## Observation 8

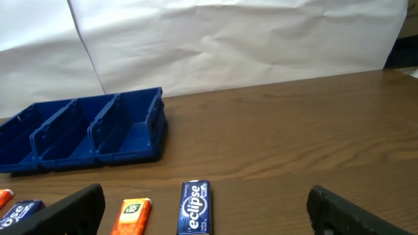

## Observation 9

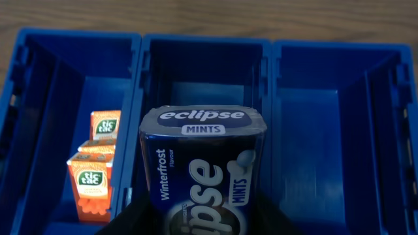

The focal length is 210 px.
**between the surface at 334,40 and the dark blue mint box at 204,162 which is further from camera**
the surface at 334,40

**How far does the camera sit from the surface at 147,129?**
0.065 meters

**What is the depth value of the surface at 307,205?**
0.208 meters

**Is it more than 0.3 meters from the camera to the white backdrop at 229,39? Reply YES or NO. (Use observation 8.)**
YES

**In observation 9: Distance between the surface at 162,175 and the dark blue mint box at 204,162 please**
0.014 meters

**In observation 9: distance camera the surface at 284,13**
0.260 meters

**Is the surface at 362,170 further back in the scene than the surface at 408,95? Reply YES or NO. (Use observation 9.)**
YES

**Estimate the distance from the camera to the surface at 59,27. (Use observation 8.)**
0.518 meters

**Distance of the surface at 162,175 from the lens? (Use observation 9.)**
0.065 meters

